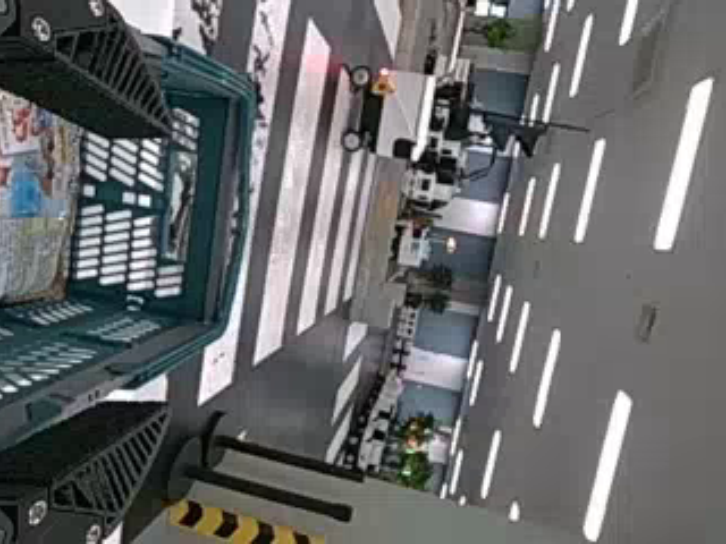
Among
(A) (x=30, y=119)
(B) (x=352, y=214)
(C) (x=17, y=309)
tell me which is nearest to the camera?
(A) (x=30, y=119)

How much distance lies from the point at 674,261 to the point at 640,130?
1.840m

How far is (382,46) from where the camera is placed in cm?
524.4

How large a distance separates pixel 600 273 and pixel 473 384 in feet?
27.090

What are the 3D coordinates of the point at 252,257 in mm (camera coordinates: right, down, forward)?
(-639, -86, 2842)

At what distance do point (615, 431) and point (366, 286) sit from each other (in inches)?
152.03

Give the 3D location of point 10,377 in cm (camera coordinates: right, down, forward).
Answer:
(-19.3, 5.8, 26.2)

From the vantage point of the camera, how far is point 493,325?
470.06 inches

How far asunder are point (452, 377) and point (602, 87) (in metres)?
10.072

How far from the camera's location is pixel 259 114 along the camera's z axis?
8.340 ft

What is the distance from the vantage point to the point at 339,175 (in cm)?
450.2

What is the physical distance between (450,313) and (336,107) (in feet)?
37.530

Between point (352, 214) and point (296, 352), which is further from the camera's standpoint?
point (352, 214)

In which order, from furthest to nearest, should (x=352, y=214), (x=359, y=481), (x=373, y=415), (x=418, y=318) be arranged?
(x=418, y=318)
(x=373, y=415)
(x=352, y=214)
(x=359, y=481)

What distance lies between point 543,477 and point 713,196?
12.011 ft

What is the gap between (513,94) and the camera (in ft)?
42.412

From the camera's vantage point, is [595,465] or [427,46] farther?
[427,46]

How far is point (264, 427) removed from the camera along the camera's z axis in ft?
12.430

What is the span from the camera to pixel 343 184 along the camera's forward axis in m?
4.775

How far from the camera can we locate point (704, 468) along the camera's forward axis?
8.831ft

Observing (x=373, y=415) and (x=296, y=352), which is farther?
(x=373, y=415)

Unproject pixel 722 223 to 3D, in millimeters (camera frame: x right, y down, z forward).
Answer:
(2179, -297, 3006)

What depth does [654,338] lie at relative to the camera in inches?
140.96
